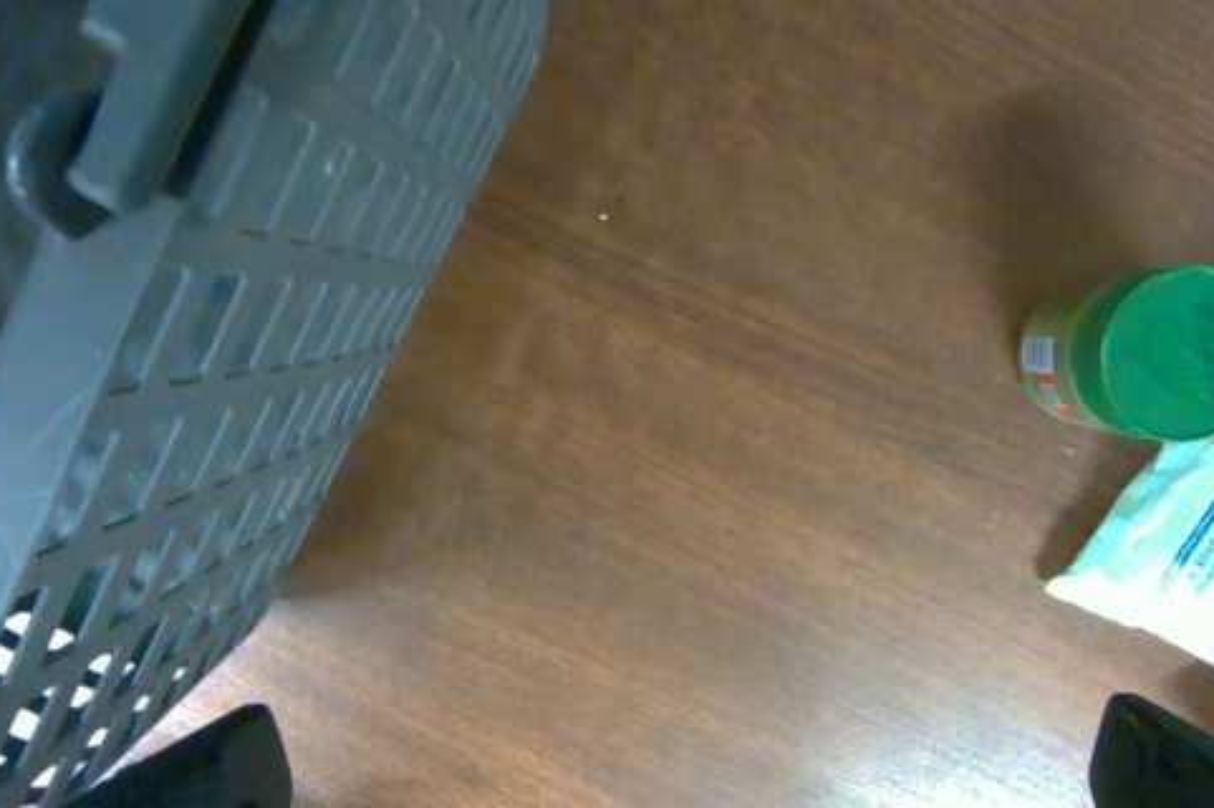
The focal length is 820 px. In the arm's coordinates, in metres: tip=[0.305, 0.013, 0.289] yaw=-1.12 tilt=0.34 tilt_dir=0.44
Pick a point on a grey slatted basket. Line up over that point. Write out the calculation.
Grey slatted basket: pixel (203, 329)
Spot straight below the gripper: (694, 457)
Gap right in the picture ≈ -0.110 m
Gap up in the picture ≈ 0.051 m
Picture right, in the arm's axes = (cos(yaw), sin(yaw)) = (cos(-1.12), sin(-1.12)) = (0.436, -0.900)
Picture up, in the arm's axes = (-sin(yaw), cos(yaw)) = (0.900, 0.436)
Move = gap right × picture right + gap up × picture up = -0.110 × (0.436, -0.900) + 0.051 × (0.900, 0.436) = (-0.002, 0.121) m
Goal = tip + move = (0.305, 0.013) + (-0.002, 0.121) = (0.303, 0.134) m
Length of the move = √((-0.002)² + 0.121²) = 0.121 m
Already lined up (within 0.02 m)? 0.121 ≥ 0.02, so no
